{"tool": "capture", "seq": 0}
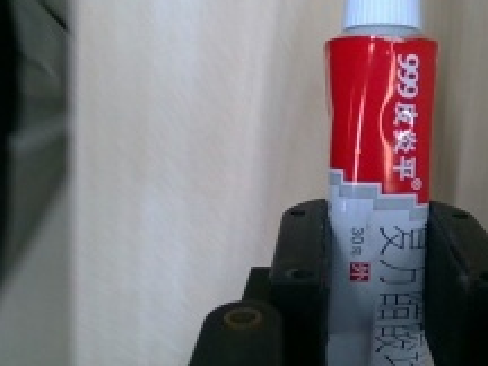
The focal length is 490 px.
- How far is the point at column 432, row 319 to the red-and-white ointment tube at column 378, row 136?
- About 3.5 cm
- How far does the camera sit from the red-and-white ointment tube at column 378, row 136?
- About 8.7 cm
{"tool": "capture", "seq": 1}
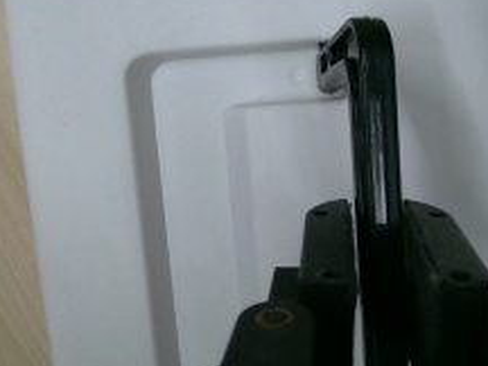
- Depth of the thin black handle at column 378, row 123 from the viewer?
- About 8.0 cm
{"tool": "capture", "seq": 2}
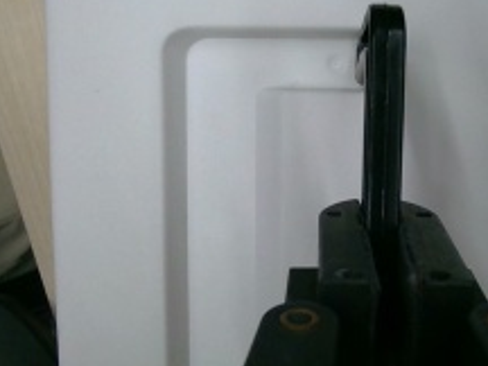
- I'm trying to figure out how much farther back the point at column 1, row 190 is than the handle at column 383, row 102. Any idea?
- About 34.1 cm
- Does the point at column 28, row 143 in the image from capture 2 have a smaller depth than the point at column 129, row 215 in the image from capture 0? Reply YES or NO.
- NO
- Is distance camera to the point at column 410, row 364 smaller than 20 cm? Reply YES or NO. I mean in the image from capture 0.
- YES
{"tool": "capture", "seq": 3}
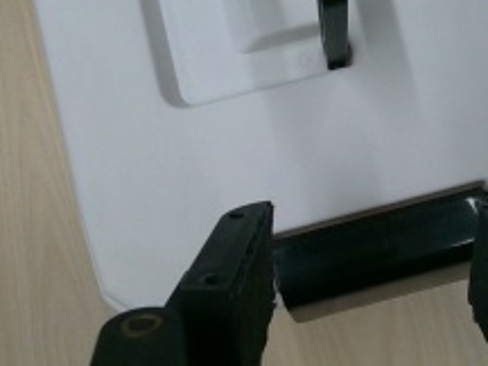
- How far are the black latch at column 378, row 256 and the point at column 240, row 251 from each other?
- About 7.1 cm
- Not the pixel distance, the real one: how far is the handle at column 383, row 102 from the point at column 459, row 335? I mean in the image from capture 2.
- About 4.1 cm
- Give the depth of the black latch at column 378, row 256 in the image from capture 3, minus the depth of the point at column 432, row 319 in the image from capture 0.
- 5.7 cm
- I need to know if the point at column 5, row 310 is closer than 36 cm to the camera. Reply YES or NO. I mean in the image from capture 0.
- YES
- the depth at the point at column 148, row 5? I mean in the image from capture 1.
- About 16.5 cm
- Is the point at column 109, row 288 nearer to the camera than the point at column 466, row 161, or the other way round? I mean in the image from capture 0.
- The point at column 466, row 161
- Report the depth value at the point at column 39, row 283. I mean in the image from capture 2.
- About 49.7 cm
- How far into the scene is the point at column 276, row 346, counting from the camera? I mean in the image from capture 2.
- About 6.5 cm
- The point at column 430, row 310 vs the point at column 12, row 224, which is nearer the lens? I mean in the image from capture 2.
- The point at column 430, row 310
